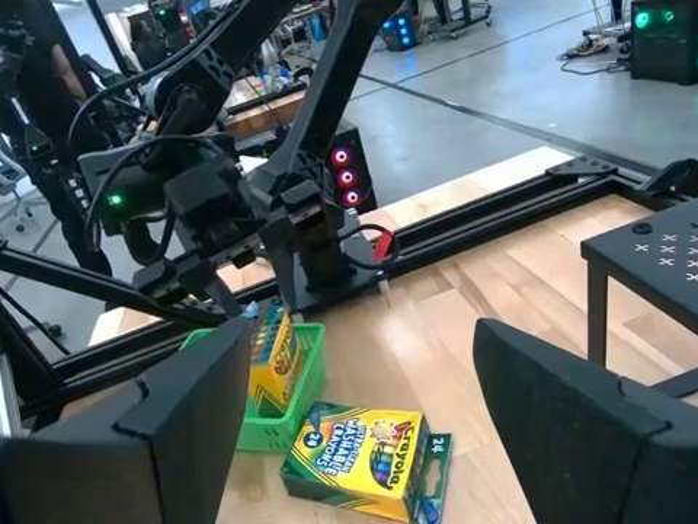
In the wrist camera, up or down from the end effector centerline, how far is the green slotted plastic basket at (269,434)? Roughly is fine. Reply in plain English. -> Offset is 21 cm down.
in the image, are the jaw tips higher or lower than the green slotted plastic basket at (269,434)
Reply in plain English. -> In the image, the jaw tips appear higher than the green slotted plastic basket at (269,434).
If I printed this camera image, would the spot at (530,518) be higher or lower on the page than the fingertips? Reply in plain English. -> The spot at (530,518) is lower in the camera image.
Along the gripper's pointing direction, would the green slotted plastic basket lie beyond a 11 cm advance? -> yes
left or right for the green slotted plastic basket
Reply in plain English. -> My answer: left.
